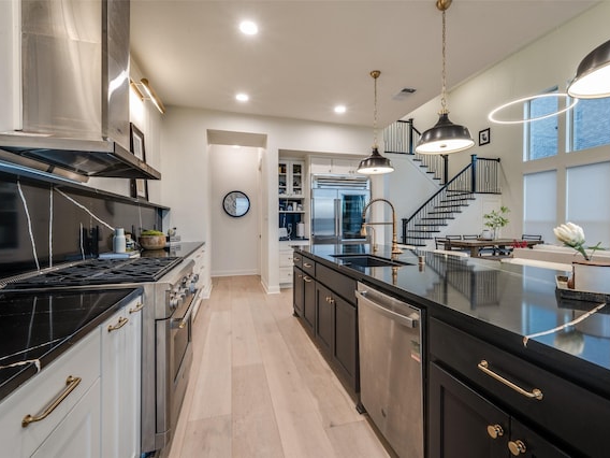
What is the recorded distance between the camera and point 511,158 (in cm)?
737

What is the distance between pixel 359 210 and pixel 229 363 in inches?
146

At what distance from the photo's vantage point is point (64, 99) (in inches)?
56.6

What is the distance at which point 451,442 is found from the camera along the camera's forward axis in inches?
38.9

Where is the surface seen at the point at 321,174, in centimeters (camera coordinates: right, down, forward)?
(32, -100, 518)

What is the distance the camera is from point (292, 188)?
5526mm

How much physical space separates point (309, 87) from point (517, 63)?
683 cm

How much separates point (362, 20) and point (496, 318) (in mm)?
2848

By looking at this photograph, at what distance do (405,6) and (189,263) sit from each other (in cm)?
283

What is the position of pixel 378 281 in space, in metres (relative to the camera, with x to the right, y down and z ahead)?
(0.39, 0.27, 1.48)

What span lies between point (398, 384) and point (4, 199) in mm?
2053

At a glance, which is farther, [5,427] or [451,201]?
[451,201]

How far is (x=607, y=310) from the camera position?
878 mm

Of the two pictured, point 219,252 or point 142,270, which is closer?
point 142,270

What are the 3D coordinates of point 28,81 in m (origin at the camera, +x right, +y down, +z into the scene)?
(-1.26, -0.68, 1.33)

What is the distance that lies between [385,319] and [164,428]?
1224 mm

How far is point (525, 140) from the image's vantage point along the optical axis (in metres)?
7.05

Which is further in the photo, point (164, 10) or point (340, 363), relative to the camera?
point (164, 10)

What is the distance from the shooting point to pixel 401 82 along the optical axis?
3.74 metres

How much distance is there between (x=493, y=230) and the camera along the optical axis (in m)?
6.57

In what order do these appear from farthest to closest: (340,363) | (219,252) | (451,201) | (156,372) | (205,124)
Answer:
(451,201) > (219,252) > (205,124) > (340,363) > (156,372)

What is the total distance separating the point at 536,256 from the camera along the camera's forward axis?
3.56 metres

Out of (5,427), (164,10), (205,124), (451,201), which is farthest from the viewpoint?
(451,201)
